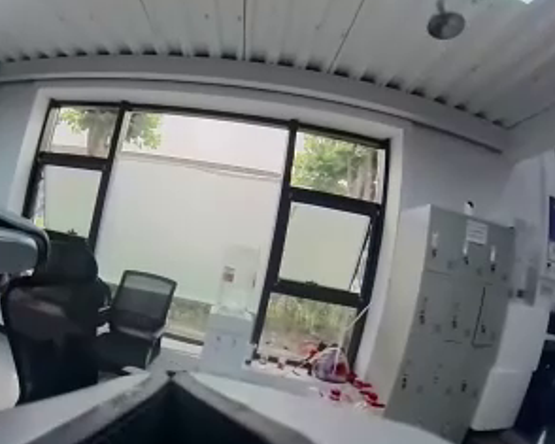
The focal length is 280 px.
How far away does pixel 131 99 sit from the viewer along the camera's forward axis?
2460 millimetres

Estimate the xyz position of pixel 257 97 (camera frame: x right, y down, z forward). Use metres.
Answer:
(-0.128, -1.080, 2.435)

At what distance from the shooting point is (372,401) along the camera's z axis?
184.2cm

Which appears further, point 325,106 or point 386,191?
point 386,191

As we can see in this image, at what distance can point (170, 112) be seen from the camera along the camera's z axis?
2.61m

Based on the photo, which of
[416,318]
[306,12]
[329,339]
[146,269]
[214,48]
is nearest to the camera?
[306,12]

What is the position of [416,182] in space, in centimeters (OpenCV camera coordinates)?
(121.9, -34.0, 257.6)

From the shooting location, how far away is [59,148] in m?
2.40

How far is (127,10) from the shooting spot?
1.66 m

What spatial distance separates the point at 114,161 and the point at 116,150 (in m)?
0.12

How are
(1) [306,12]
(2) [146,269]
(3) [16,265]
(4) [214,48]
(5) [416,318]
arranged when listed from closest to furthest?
(3) [16,265] → (1) [306,12] → (5) [416,318] → (4) [214,48] → (2) [146,269]

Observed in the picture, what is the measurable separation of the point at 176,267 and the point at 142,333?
74.0 cm

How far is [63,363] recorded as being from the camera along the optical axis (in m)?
0.82

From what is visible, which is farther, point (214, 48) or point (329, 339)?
point (329, 339)

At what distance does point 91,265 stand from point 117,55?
2.20m

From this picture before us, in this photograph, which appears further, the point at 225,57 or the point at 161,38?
the point at 225,57

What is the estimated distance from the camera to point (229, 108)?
8.559 feet

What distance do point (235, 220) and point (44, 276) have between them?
187.9cm

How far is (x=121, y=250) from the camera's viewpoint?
2385 mm

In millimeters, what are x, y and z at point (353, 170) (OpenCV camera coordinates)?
(745, -485, 2883)

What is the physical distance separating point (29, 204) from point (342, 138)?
3.31 metres

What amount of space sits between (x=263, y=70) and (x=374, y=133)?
1.19 m

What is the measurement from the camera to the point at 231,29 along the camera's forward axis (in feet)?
6.44
